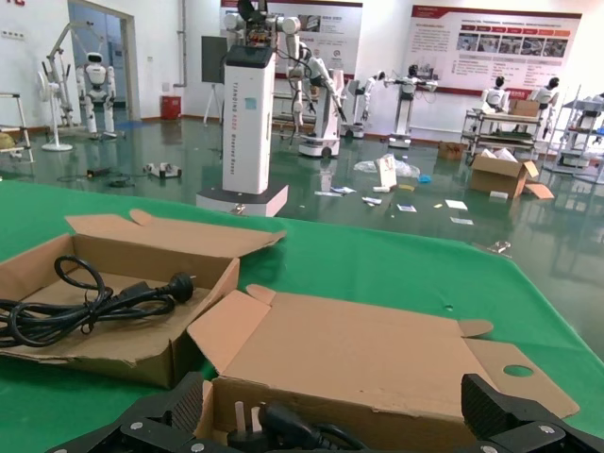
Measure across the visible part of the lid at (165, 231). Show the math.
Physical size ≈ 31.1 cm
Edge pixels: (66, 217), (266, 246)
Size in the image = √((266 − 66)² + (246 − 217)²) = 202 px
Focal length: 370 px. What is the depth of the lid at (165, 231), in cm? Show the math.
Distance = focal length × physical size / size in the image = 370 × 31.1 / 202 = 57.0 cm
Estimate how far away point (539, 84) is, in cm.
593.9
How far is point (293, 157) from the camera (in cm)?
532.8
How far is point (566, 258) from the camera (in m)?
2.754
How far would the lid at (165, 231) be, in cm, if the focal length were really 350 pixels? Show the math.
Distance = focal length × physical size / size in the image = 350 × 31.1 / 202 = 53.9 cm
